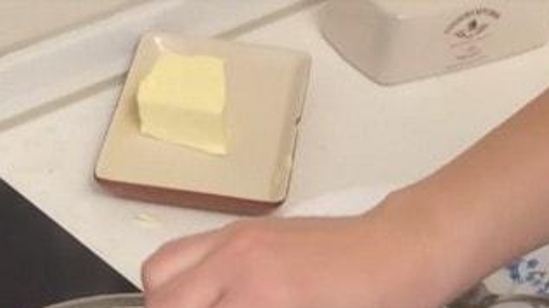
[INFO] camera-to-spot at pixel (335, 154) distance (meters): 1.32
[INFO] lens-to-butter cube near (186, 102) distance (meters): 1.25
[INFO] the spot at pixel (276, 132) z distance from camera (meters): 1.29
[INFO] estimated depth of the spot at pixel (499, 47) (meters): 1.42
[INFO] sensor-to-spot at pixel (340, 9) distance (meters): 1.39
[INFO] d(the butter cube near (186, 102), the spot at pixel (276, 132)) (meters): 0.07
